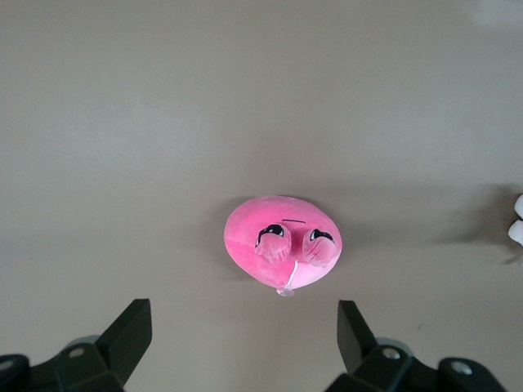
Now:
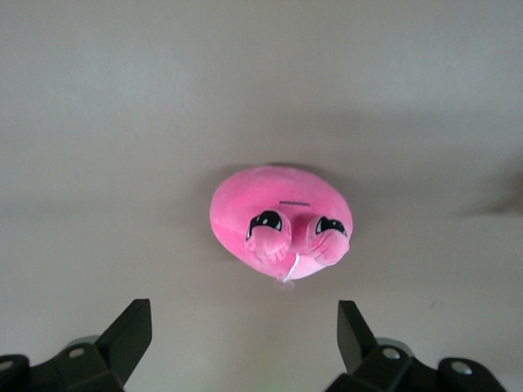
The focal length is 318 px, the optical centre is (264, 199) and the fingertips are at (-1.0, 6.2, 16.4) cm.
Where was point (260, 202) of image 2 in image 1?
[266, 219]
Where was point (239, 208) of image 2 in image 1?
[249, 225]
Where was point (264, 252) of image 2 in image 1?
[270, 252]
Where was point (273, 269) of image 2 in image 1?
[276, 276]
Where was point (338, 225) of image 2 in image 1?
[328, 235]
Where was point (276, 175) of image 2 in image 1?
[279, 201]
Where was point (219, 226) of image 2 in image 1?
[232, 241]
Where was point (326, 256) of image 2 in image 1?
[318, 257]
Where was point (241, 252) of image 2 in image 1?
[250, 263]
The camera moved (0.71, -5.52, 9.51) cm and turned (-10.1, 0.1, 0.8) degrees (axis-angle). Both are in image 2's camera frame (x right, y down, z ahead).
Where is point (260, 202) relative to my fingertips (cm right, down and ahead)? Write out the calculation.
Same point in image 1: (266, 219)
Lens distortion: small
With the camera's turn undone = (266, 219) rotated by (10.1, -0.1, -0.8) degrees = (265, 163)
Parallax in y = 163 - 202 = -39 px
Pixels from centre = 163 - 199 = -36 px
Depth = (focal length · move down - pixels from centre · move ahead) / parallax = (318 · (-5.52) - (-36) · 9.51) / (-39) = (-1755.36 - (-342.36)) / (-39) = -1413 / (-39) = 36.2 cm
Right of the camera = (x - centre x) · depth / focal length = (260 - 264) · 36.2 / 318 = -0.5 cm
Down from the camera = (y - centre y) · depth / focal length = (202 - 199) · 36.2 / 318 = 0.3 cm
From the fingertips = (right, down, depth) - fingertips = (-0.5, 0.3, 36.2) - (-1.0, 6.2, 16.4) = (0.5, -5.9, 19.8) cm
If I closed now, would that point be between the fingertips? no
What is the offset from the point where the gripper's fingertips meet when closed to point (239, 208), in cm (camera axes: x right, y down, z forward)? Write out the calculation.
Same point in image 1: (249, 225)
Lens distortion: small
With the camera's turn undone = (249, 225) rotated by (10.1, -0.1, -0.8) degrees = (248, 169)
Parallax in y = 169 - 208 = -39 px
Pixels from centre = 169 - 199 = -30 px
Depth = (focal length · move down - pixels from centre · move ahead) / parallax = (318 · (-5.52) - (-30) · 9.51) / (-39) = (-1755.36 - (-285.3)) / (-39) = -1470.06 / (-39) = 37.7 cm
Right of the camera = (x - centre x) · depth / focal length = (239 - 264) · 37.7 / 318 = -3.0 cm
Down from the camera = (y - centre y) · depth / focal length = (208 - 199) · 37.7 / 318 = 1.1 cm
From the fingertips = (right, down, depth) - fingertips = (-3.0, 1.1, 37.7) - (-1.0, 6.2, 16.4) = (-2.0, -5.1, 21.3) cm
If I closed now, would that point be between the fingertips? no
